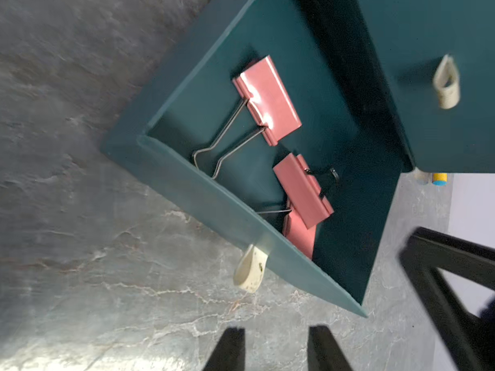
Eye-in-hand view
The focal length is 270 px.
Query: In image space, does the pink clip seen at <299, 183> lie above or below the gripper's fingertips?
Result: Above.
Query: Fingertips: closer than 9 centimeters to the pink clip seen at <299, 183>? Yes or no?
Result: No.
